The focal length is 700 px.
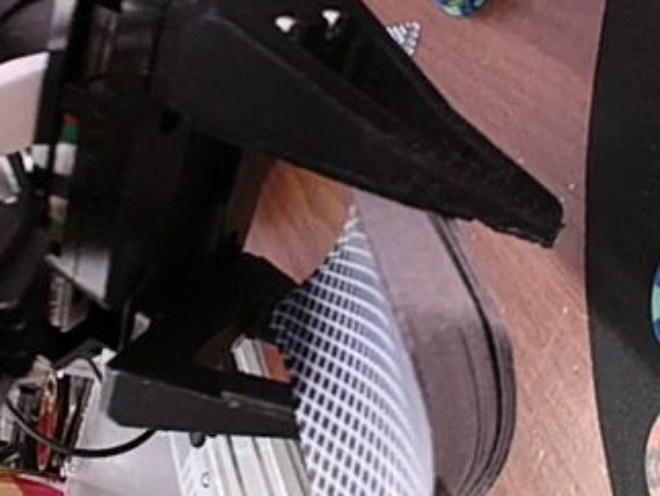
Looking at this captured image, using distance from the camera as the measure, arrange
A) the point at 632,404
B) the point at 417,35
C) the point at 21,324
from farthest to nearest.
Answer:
the point at 417,35
the point at 632,404
the point at 21,324

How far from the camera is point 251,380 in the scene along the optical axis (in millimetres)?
156

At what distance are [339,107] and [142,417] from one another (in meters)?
0.087

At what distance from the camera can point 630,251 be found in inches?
7.52

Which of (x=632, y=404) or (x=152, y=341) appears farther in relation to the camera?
(x=632, y=404)

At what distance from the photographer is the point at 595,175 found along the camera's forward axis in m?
0.208

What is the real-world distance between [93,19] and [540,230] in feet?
0.305

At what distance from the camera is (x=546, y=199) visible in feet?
0.427

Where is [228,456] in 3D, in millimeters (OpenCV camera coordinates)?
(-63, 128, 415)

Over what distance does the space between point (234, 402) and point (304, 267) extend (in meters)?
0.239

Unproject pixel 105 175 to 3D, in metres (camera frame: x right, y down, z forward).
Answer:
(-0.043, -0.013, 0.128)

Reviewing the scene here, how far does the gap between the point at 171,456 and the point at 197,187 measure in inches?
15.43

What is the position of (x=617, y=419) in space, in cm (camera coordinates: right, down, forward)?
(8.1, 5.0, 18.3)

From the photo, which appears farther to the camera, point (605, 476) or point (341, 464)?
point (605, 476)

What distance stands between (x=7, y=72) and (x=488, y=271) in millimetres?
179

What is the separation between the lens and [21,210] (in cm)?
10.3

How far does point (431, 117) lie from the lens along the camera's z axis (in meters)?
0.143

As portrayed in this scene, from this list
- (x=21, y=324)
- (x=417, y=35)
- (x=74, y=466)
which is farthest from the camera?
(x=74, y=466)

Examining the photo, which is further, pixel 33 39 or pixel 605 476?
pixel 605 476

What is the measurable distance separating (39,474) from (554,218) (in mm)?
934

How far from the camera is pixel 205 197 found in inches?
6.75

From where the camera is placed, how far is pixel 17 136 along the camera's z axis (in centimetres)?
13.0

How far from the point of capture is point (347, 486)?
12.1 centimetres
